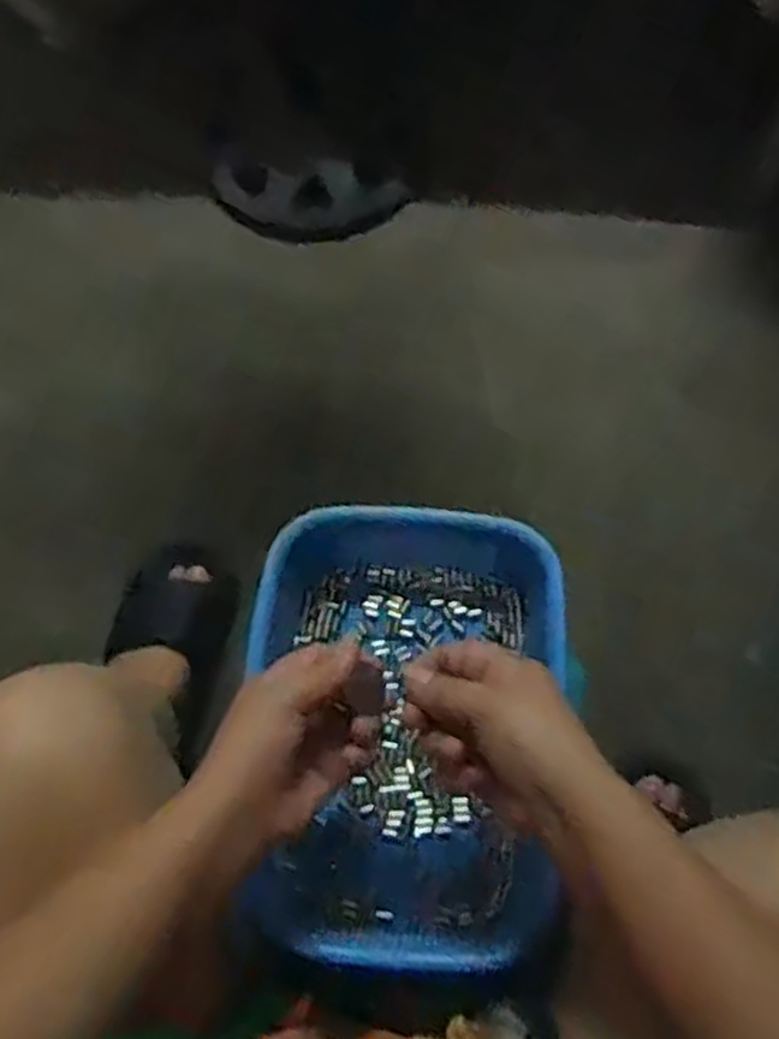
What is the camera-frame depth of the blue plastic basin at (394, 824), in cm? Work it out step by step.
Edges: (409, 507), (412, 976)
Physical size across the view ≈ 32.4 cm
Size in the image = sqrt((412 - 409)^2 + (976 - 507)^2) = 469 px
Focal length ≈ 910 px
Depth = focal length * physical size / size in the image = 910 * 32.4 / 469 = 62.9 cm
